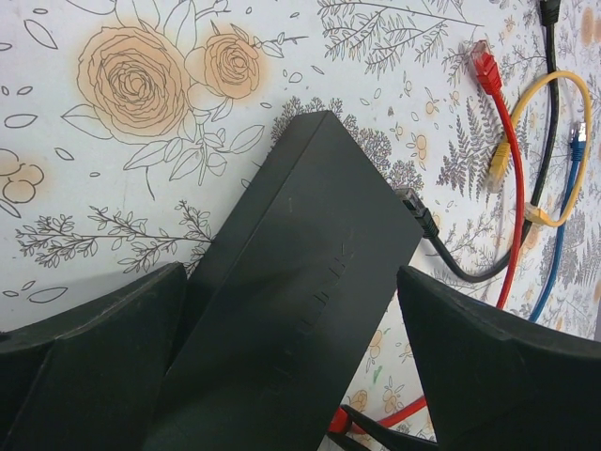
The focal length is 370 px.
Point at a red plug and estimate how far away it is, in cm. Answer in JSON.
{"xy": [485, 65], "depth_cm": 25.5}
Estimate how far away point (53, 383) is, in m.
0.069
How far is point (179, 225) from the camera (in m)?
0.150
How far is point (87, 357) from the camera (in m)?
0.080
